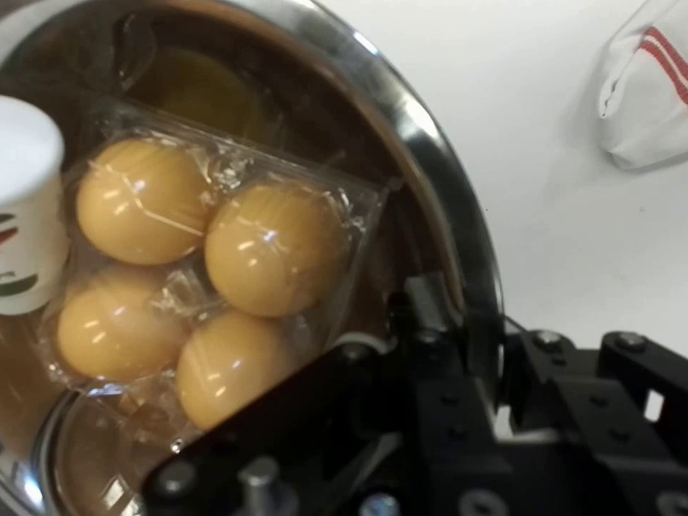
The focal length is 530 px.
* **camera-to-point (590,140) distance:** 0.527 m
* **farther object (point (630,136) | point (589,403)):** point (630,136)
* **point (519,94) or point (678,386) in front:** point (678,386)
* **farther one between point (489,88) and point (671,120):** point (489,88)
